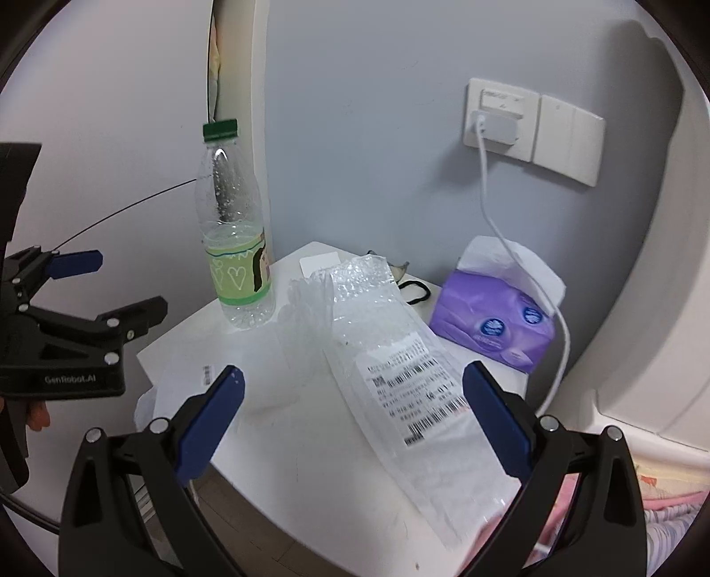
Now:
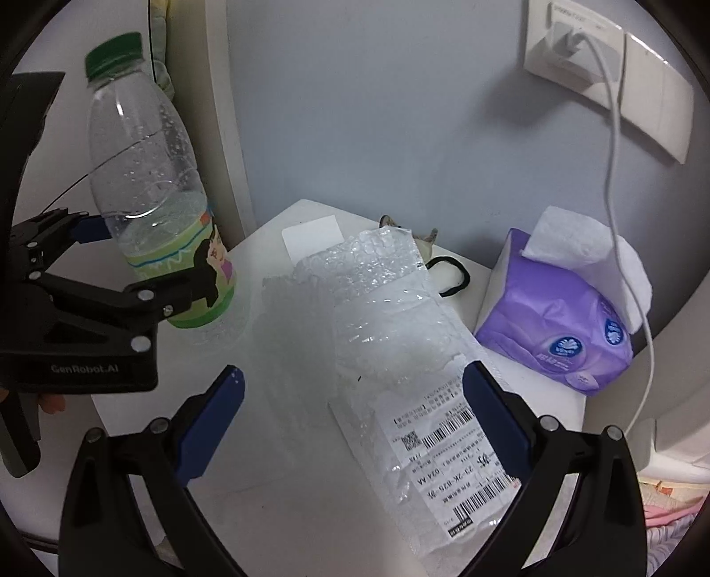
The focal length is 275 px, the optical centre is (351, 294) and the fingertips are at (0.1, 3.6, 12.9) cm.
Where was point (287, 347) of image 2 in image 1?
[300, 325]
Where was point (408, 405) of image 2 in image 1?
[378, 360]
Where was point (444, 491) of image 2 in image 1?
[401, 413]
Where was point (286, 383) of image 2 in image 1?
[298, 345]
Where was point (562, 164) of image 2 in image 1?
[493, 207]
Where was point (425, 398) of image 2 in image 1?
[390, 357]
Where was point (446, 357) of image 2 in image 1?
[405, 334]
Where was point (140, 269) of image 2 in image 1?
[219, 258]
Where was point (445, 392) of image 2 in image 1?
[403, 355]
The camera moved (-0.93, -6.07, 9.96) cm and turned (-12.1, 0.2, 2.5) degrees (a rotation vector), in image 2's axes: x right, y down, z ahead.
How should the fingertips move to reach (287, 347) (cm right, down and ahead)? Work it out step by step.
Same point in image 1: (300, 325)
Lens distortion: small
Corrected for the turn = (300, 325) rotated by (12.1, -0.2, -2.5) degrees = (299, 269)
Shift in y = 269 - 347 = -78 px
Pixels from centre = 269 - 294 = -25 px
Depth = (focal length × move down - pixels from centre × move ahead) / shift = (275 × (-6.07) - (-25) × 9.96) / (-78) = (-1669.25 - (-249)) / (-78) = -1420.25 / (-78) = 18.2 cm
Right of the camera ≈ -4.4 cm
Down from the camera ≈ 3.6 cm
Offset = (right, down, depth) - fingertips = (-4.4, 3.6, 18.2) - (0.1, 3.6, 12.9) = (-4.5, 0.0, 5.3) cm
Is that point where the fingertips would close? no
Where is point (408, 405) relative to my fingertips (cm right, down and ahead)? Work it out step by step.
Same point in image 1: (378, 360)
Lens distortion: small
Corrected for the turn = (378, 360) rotated by (12.1, -0.2, -2.5) degrees = (378, 300)
Shift in y = 300 - 405 = -105 px
Pixels from centre = 300 - 294 = 6 px
Depth = (focal length × move down - pixels from centre × move ahead) / shift = (275 × (-6.07) - 6 × 9.96) / (-105) = (-1669.25 - 59.76) / (-105) = -1729.01 / (-105) = 16.5 cm
Right of the camera ≈ 3.7 cm
Down from the camera ≈ 7.2 cm
Offset = (right, down, depth) - fingertips = (3.7, 7.2, 16.5) - (0.1, 3.6, 12.9) = (3.6, 3.6, 3.6) cm
Is that point where the fingertips would close? no
